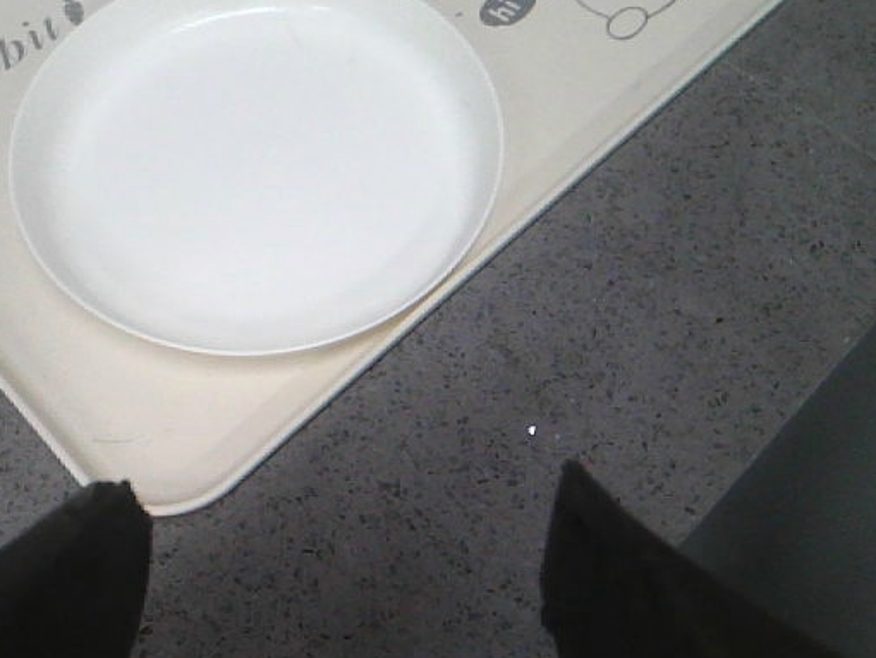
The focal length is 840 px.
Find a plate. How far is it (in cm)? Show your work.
Location: (255, 164)
Edges: (9, 167), (500, 167)
Apparent size = 500 - 9 = 491 px
Real size: about 18.3 cm
Distance from the camera = focal length * real size / apparent size = 840 * 18.3 / 491 = 31.3 cm
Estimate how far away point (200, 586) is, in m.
0.268
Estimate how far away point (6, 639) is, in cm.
8.0
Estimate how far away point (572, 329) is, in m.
0.305
